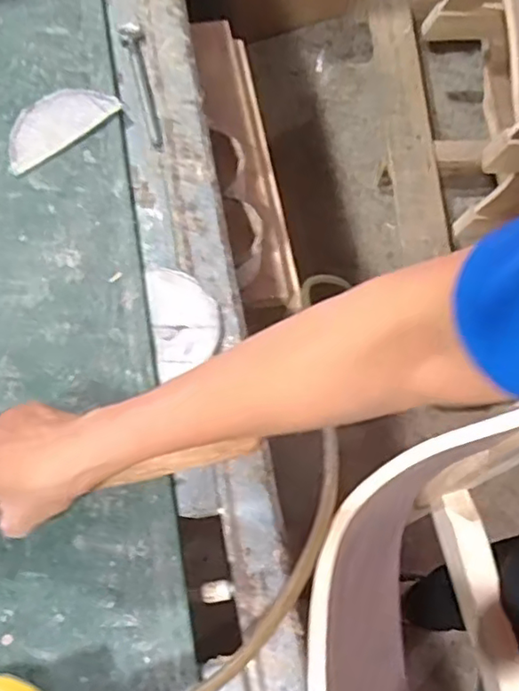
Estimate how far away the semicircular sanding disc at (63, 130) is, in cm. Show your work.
Edges: (9, 168), (119, 99)
Real size ≈ 12.2 cm
Size in pixels = √((119 - 9)² + (168 - 99)²) = 130 px
Focal length ≈ 620 px
Distance from the camera = focal length × real size / size in pixels = 620 × 12.2 / 130 = 58.2 cm
